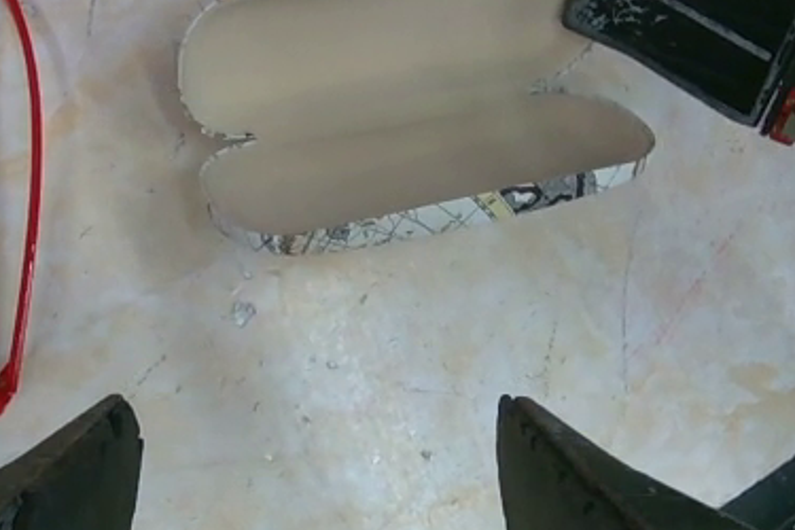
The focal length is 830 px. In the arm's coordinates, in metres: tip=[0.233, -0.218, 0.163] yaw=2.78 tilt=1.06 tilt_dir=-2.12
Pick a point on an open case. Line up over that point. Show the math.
Open case: pixel (410, 90)
Where the gripper would land: (190, 434)
Offset right in the picture ≈ 0.074 m
Offset up in the picture ≈ 0.125 m
Picture right, in the arm's axes = (cos(yaw), sin(yaw)) = (cos(2.78), sin(2.78)) = (-0.935, 0.354)
Picture up, in the arm's axes = (-sin(yaw), cos(yaw)) = (-0.354, -0.935)
Move = offset right * picture right + offset up * picture up = 0.074 * (-0.935, 0.354) + 0.125 * (-0.354, -0.935) = (-0.113, -0.091) m
Goal = tip + move = (0.233, -0.218) + (-0.113, -0.091) = (0.120, -0.309) m
Length of the move = sqrt((-0.113)^2 + (-0.091)^2) = 0.145 m
Already lined up (within 0.02 m)? 0.145 >= 0.02, so no
